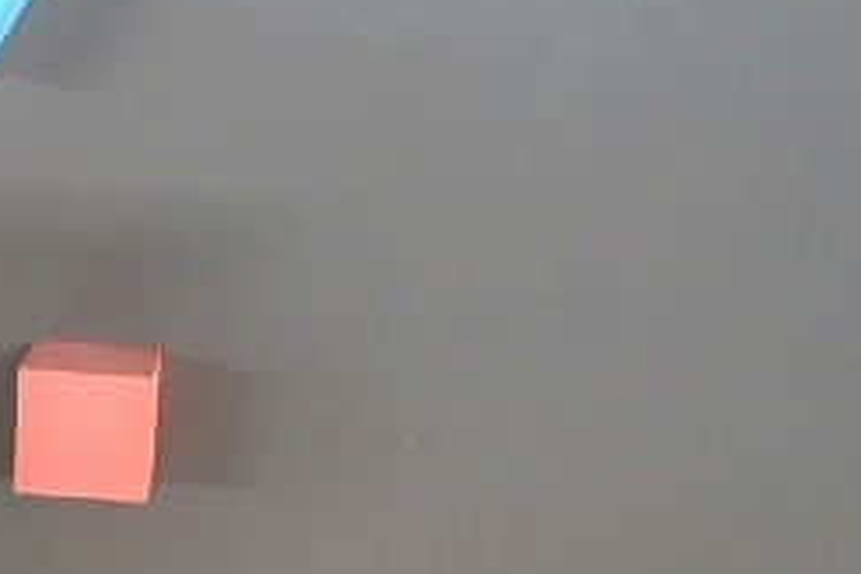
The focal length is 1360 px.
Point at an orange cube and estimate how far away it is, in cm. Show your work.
Location: (89, 400)
Opposite edges: (19, 417), (155, 425)
Apparent size = sqrt((155 - 19)**2 + (425 - 417)**2) = 136 px
Real size ~ 6.2 cm
Depth = focal length * real size / apparent size = 1360 * 6.2 / 136 = 62.0 cm
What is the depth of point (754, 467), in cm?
69.0
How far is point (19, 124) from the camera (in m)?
0.647
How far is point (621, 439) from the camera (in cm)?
68.6
